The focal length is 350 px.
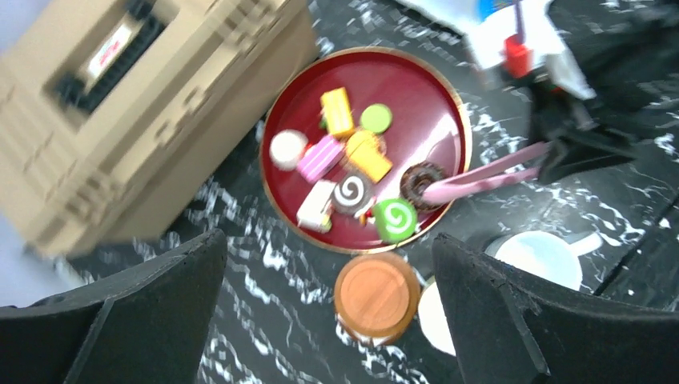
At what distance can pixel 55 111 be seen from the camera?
374mm

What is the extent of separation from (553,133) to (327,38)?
41.6 cm

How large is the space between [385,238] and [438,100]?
21.8 centimetres

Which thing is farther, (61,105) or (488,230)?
(488,230)

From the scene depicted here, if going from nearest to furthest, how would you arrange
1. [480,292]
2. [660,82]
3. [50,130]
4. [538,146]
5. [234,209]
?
[480,292] → [660,82] → [538,146] → [50,130] → [234,209]

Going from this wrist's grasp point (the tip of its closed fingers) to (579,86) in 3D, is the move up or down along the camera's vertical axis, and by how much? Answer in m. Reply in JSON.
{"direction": "up", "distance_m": 0.090}

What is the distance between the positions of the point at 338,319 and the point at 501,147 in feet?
1.097

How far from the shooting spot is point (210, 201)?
1.838 ft

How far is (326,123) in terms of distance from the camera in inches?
20.27

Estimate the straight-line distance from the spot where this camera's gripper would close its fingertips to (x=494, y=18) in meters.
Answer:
0.188

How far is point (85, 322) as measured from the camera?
65 mm

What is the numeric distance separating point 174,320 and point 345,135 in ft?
1.438

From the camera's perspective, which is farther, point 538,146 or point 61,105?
point 61,105

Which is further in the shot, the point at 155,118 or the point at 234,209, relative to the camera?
the point at 234,209

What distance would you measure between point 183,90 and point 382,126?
0.270 metres

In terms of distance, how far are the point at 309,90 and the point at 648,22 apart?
0.415 m

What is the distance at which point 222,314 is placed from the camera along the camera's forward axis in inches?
20.86

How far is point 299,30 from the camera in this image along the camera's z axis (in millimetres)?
463

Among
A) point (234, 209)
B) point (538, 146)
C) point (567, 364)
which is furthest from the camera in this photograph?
point (234, 209)

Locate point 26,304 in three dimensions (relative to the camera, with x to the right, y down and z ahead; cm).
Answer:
(-49.3, 17.5, 55.0)

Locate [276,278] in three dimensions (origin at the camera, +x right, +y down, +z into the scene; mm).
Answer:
(-85, 126, 521)

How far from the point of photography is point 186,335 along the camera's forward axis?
0.110 meters

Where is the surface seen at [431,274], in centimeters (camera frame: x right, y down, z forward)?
(13.5, 10.9, 47.7)

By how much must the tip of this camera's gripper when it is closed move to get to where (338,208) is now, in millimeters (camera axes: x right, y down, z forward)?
(9, 0, 331)

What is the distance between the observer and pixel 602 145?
0.830 feet

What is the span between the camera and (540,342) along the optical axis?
0.234ft

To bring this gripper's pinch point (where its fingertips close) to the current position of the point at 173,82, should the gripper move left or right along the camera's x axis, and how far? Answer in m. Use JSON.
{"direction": "left", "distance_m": 0.168}
